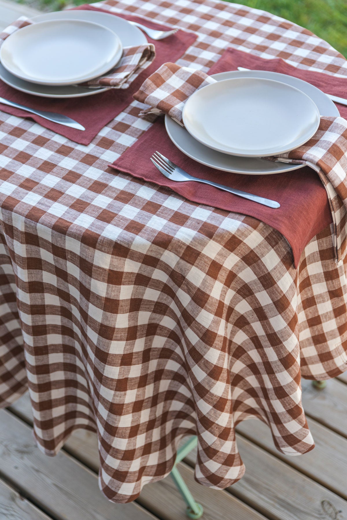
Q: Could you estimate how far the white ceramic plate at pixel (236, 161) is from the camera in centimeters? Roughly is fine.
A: 112 cm
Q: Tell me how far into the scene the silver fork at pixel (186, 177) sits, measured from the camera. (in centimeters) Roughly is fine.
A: 112 cm
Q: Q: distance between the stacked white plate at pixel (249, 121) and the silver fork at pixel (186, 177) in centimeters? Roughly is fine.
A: 15 cm
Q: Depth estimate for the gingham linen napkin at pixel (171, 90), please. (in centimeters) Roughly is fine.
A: 120 cm
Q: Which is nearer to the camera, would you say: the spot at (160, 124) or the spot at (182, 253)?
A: the spot at (182, 253)
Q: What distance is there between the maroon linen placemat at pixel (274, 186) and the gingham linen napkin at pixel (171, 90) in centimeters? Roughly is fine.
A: 24 cm
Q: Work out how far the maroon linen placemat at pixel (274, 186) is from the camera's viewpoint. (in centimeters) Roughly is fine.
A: 110 cm
